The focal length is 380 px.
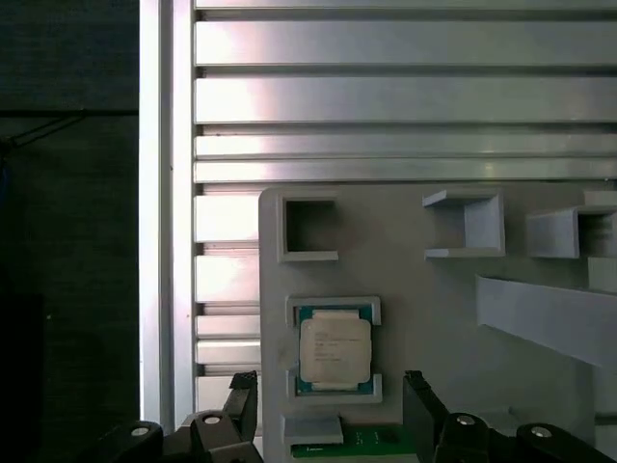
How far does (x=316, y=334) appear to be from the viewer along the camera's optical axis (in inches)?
9.10

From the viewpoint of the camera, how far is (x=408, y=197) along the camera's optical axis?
25.2 cm

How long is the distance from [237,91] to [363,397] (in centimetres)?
21.5

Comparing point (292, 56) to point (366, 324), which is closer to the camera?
point (366, 324)

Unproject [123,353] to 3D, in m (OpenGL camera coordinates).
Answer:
(-0.516, -0.333, -1.074)

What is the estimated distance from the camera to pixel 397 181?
25.8 cm

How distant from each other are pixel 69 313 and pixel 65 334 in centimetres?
5.8

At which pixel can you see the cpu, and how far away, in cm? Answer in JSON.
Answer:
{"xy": [335, 350], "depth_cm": 23.1}

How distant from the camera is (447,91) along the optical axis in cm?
26.1

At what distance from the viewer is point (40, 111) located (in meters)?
0.917

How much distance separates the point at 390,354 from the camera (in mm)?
247

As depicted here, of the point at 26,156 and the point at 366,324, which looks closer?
the point at 366,324

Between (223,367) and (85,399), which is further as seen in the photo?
(85,399)

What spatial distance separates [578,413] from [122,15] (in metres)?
1.373

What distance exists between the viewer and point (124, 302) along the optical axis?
1.083 metres

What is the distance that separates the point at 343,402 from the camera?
23.3 centimetres

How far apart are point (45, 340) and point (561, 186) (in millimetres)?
1263

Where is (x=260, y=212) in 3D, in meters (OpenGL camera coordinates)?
(-0.030, 0.015, -0.250)
